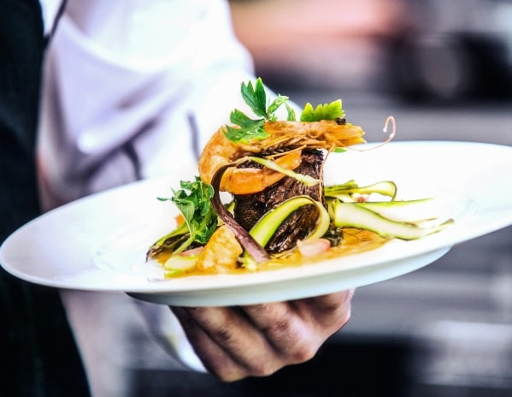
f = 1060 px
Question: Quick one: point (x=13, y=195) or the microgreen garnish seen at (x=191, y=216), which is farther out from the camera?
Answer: point (x=13, y=195)

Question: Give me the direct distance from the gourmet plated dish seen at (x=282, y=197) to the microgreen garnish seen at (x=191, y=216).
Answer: 2.2 inches

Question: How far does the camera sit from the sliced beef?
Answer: 23.8 inches

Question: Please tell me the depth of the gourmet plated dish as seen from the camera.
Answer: 23.8 inches

